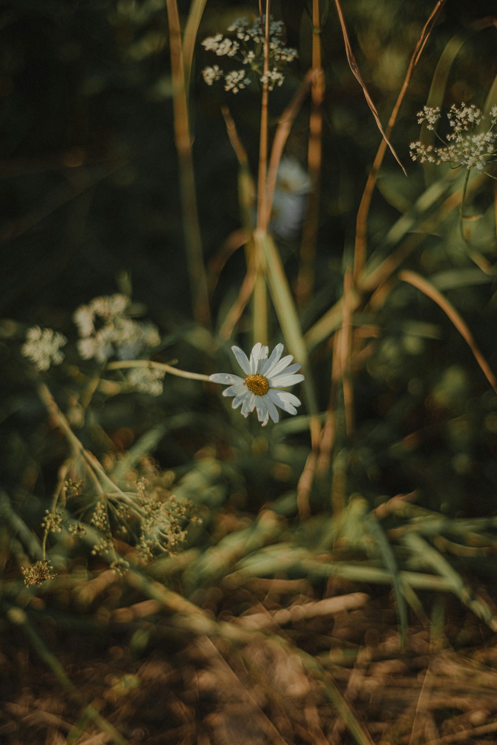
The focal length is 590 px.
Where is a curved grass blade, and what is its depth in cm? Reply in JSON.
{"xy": [390, 568], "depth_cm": 31.4}
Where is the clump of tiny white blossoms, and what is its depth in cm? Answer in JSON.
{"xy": [249, 53], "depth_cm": 30.3}
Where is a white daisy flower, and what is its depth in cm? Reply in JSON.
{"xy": [262, 382], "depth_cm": 27.5}
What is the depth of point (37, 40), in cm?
44.9
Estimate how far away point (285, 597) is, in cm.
41.4
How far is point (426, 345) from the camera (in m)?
0.449
